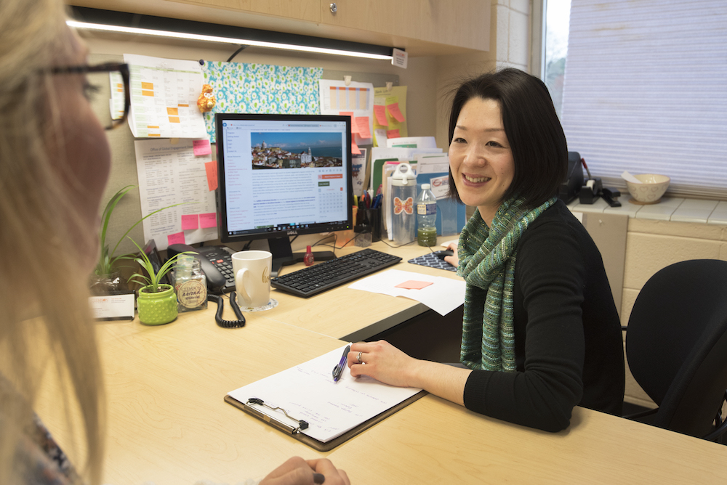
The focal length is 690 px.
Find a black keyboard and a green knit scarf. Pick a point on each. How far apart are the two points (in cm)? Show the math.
Black keyboard: pixel (333, 273), depth: about 192.6 cm
Green knit scarf: pixel (492, 284), depth: about 151.4 cm
Difference in the image plane: about 36.8 cm
Depth difference = 192.6 - 151.4 = 41.2 cm
Straight-line distance = sqrt(difference in the image plane^2 + depth difference^2) = sqrt(36.8^2 + 41.2^2) = 55.2 cm
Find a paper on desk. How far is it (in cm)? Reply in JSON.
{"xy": [323, 396], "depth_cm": 127.8}
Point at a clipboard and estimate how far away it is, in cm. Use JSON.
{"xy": [313, 441], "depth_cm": 116.5}
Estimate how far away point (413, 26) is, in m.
2.17
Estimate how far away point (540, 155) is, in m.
1.50
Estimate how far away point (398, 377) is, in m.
1.32
